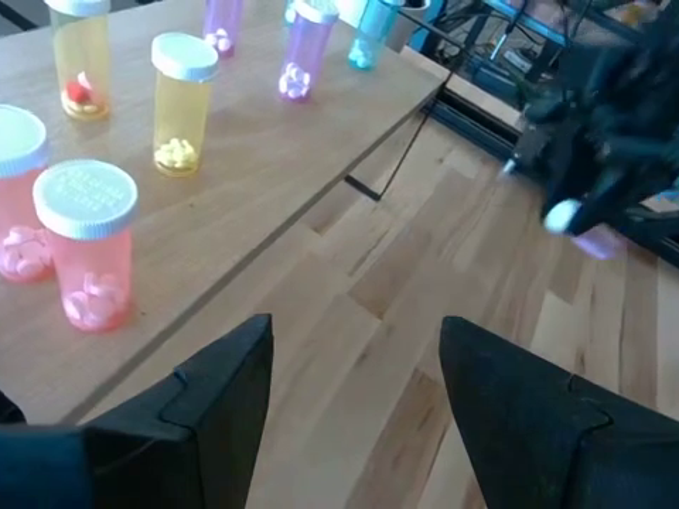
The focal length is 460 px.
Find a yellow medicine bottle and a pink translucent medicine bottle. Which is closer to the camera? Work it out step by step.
Yellow medicine bottle: pixel (184, 55), depth ~ 18.8 cm
Pink translucent medicine bottle: pixel (86, 192), depth ~ 12.8 cm
Depths: 12.8 < 18.8
Closer: pink translucent medicine bottle
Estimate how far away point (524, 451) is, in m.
0.07
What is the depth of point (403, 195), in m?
0.53
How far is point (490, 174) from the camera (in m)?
0.62
